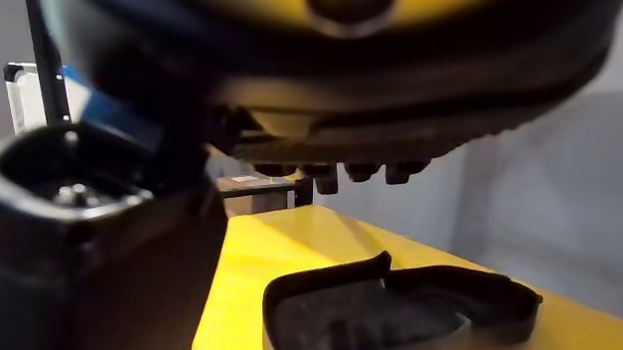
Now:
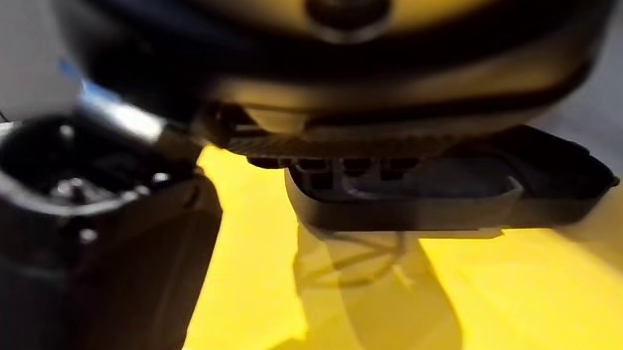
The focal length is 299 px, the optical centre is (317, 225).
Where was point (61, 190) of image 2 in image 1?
on the gripper
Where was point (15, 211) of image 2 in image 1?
on the gripper
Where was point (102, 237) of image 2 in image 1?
on the gripper
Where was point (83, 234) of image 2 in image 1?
on the gripper
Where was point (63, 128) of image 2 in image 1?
on the gripper
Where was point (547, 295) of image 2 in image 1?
out of view
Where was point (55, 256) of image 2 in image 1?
on the gripper
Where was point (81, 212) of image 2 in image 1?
on the gripper
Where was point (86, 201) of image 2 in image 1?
on the gripper
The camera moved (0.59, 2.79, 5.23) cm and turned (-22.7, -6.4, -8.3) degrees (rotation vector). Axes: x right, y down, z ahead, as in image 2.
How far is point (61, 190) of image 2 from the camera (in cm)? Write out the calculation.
Same point in image 1: it moves with the camera, so can't triangulate
Depth by eye ≈ 4.7 cm
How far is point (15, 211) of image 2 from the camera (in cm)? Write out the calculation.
Same point in image 1: it moves with the camera, so can't triangulate
Depth by eye ≈ 4.3 cm
